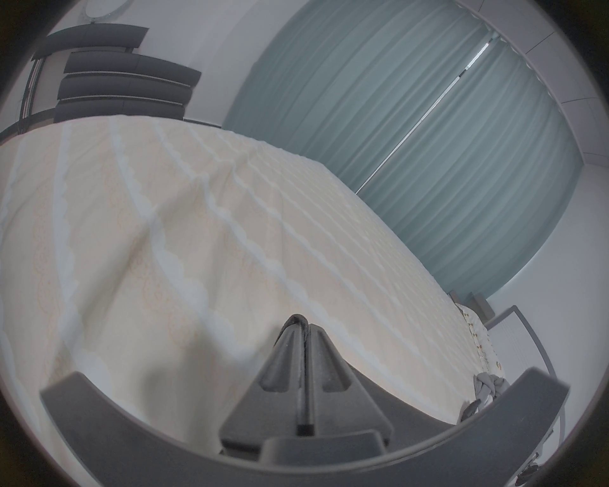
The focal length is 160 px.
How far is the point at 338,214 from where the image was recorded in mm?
428

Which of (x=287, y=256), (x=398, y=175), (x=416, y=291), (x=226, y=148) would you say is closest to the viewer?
(x=287, y=256)

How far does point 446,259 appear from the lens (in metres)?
1.148

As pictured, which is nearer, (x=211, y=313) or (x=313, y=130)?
(x=211, y=313)

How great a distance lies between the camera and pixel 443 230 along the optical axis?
3.576 ft

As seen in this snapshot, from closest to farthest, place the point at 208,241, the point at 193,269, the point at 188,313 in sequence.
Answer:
the point at 188,313 → the point at 193,269 → the point at 208,241

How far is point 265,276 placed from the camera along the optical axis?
0.478 feet

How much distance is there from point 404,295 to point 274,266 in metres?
0.329

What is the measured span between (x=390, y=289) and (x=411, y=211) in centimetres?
114.4

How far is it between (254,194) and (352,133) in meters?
1.296

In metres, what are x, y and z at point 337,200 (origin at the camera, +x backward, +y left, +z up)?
(-0.534, -0.114, 0.145)

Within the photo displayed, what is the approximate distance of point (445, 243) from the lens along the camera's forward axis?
111.2cm

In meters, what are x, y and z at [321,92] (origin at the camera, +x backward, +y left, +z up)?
(-1.089, -0.156, 1.294)

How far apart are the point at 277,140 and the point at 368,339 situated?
5.520ft

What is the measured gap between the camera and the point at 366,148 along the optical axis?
3.725 ft

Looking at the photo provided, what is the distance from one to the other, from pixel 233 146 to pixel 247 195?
7.62 inches

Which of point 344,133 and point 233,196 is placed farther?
point 344,133

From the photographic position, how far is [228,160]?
0.851 ft

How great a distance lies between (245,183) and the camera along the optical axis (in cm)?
23.9

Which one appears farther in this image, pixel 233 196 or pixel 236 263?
pixel 233 196

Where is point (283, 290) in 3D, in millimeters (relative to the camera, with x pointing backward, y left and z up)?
(-147, 18, -44)

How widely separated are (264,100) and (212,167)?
1.727 meters

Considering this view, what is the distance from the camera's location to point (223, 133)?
1.112 ft
